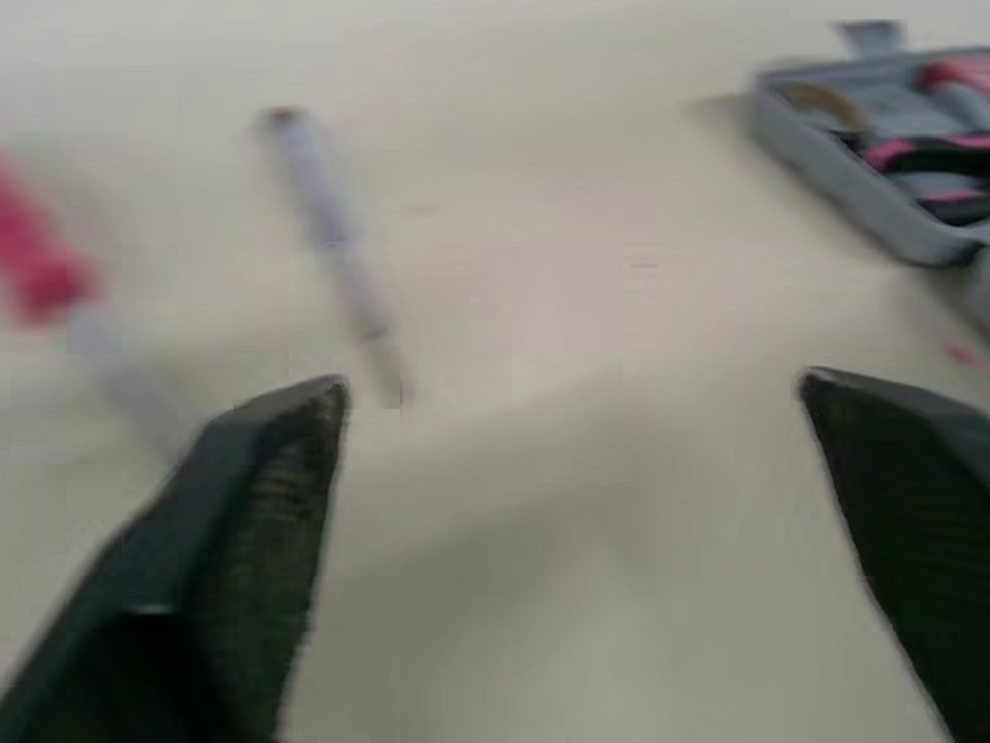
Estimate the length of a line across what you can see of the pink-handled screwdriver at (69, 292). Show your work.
Actual size: about 2.0 cm
Endpoints: (32, 325), (91, 274)
Size in the image = sqrt((91 - 32)^2 + (325 - 274)^2) = 78 px
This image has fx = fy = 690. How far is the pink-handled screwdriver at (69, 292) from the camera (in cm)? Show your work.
Distance from the camera = focal length * actual size / size in the image = 690 * 2.0 / 78 = 17.7 cm
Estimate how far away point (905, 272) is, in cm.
24.6
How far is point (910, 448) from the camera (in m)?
0.076
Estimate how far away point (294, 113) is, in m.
0.255
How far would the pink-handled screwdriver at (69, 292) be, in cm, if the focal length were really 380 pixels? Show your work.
Distance from the camera = focal length * actual size / size in the image = 380 * 2.0 / 78 = 9.7 cm
